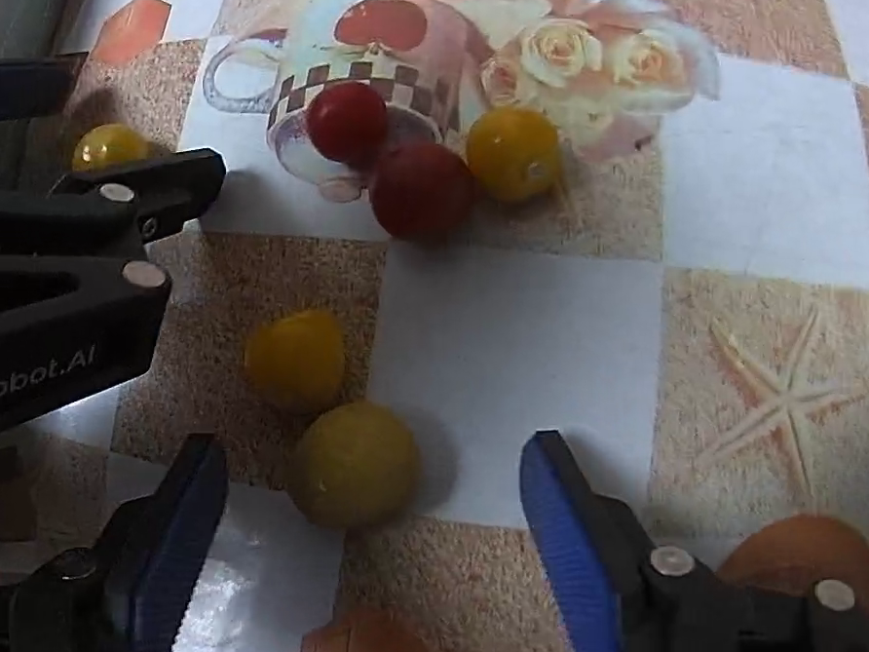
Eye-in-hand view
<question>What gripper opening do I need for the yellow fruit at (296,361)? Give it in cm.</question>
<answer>2.2 cm.</answer>
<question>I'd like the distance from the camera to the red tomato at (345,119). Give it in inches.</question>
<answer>5.4 in.</answer>
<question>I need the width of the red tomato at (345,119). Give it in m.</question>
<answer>0.019 m.</answer>
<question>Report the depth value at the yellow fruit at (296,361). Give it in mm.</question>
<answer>123 mm.</answer>
